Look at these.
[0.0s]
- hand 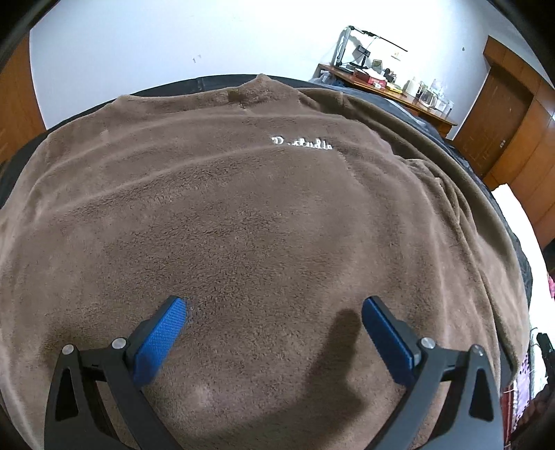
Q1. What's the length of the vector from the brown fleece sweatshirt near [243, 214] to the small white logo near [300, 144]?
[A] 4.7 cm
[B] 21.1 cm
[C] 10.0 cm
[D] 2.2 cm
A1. C

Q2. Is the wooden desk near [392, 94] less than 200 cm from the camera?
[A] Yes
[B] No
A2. A

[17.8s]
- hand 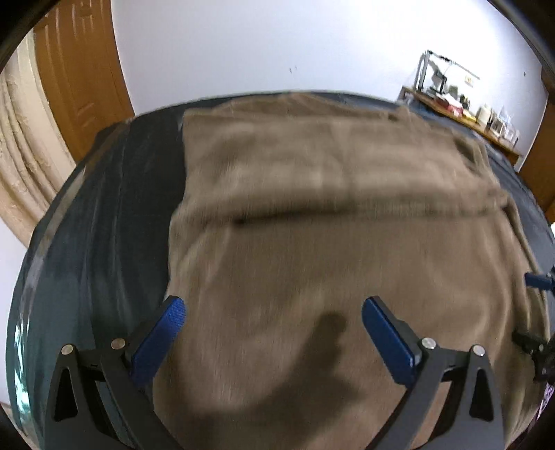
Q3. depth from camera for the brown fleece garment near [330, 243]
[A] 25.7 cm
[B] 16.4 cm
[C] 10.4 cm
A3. B

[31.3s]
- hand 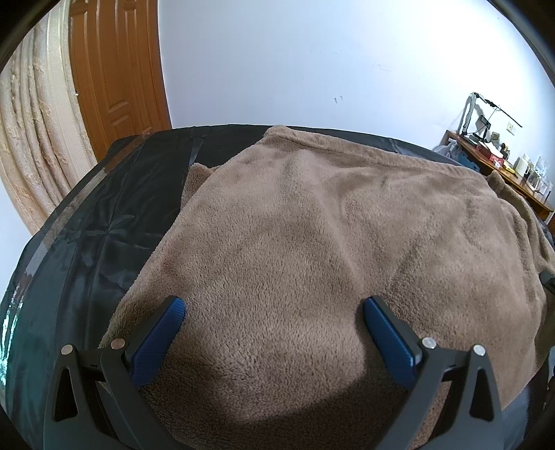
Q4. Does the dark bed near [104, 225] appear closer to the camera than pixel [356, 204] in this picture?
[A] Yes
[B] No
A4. B

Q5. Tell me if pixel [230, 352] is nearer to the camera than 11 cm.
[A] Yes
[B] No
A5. A

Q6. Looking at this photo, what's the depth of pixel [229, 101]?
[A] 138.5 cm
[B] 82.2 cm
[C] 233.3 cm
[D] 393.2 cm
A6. A

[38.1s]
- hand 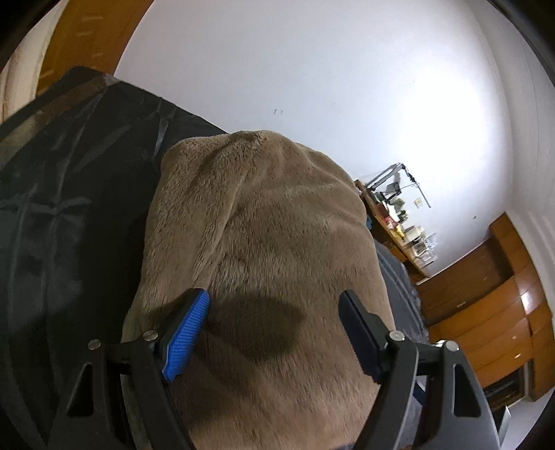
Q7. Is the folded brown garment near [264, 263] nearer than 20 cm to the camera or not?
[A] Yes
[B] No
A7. A

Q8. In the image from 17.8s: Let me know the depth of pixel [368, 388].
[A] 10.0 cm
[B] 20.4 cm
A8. A

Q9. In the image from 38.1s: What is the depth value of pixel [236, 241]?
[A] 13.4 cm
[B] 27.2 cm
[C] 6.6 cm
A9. A

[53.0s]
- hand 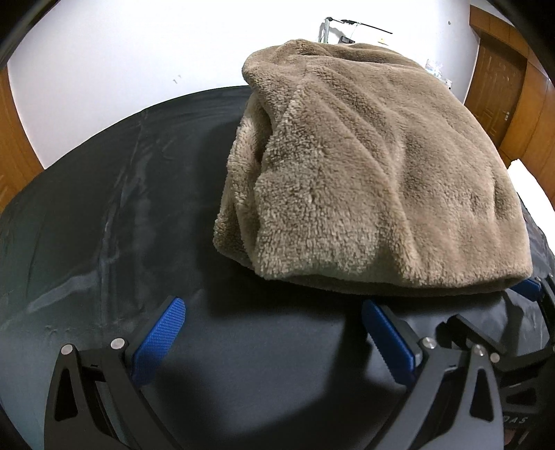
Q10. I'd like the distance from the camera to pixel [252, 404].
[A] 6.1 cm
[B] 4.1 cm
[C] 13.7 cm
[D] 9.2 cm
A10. D

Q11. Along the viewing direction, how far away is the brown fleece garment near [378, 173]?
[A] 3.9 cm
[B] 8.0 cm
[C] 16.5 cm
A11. B

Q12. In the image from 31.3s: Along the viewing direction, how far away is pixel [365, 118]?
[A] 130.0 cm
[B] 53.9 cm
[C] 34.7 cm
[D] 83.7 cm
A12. A

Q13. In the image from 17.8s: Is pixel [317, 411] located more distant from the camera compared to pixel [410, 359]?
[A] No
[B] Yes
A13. B

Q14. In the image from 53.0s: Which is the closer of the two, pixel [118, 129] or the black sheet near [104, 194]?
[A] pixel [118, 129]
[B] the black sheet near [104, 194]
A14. B

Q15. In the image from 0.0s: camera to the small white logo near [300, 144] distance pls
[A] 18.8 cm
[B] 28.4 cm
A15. A

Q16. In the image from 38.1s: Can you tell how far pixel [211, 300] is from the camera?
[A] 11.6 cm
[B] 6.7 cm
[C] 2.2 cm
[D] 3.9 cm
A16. A

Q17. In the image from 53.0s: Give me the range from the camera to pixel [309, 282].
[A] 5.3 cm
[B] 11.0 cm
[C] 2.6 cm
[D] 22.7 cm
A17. B

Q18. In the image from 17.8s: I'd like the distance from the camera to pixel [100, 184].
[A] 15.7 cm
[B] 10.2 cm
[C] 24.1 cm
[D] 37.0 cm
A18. C

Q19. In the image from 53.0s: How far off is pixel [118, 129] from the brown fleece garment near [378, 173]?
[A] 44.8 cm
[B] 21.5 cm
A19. A

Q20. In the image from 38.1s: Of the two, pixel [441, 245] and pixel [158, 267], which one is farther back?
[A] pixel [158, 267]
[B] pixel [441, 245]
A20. B

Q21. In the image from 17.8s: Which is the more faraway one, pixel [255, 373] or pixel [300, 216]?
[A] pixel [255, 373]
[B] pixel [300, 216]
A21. B

